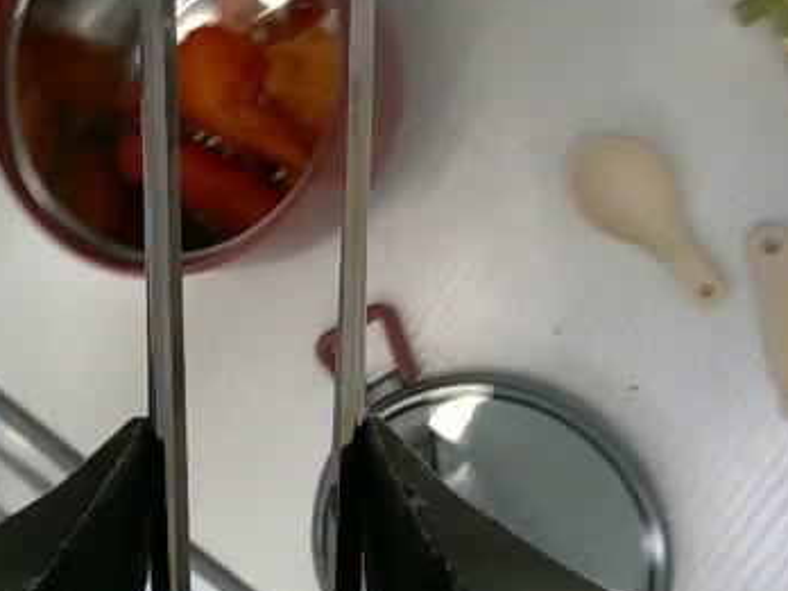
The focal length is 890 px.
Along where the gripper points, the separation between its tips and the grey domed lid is 9 centimeters.
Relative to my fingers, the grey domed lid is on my right.
